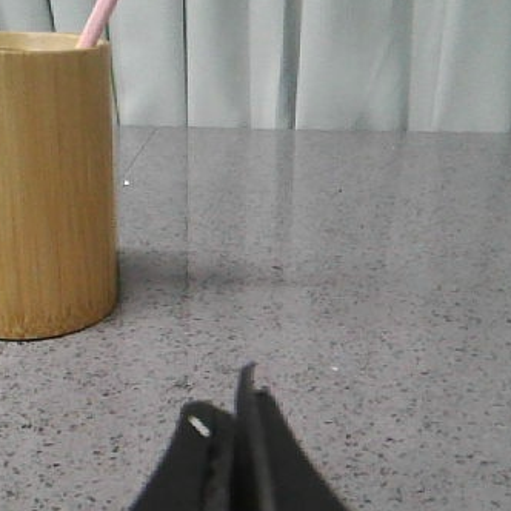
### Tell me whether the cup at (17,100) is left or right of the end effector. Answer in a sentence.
Measured against the claw, the cup lies left.

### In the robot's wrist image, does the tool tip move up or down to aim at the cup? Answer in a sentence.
In the gripper's camera frame, the direction toward the cup is up.

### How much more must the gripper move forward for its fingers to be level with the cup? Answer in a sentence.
Ignoring sideways offset, the cup is ahead of the fingertips along the gripper's pointing direction by 21.5 cm.

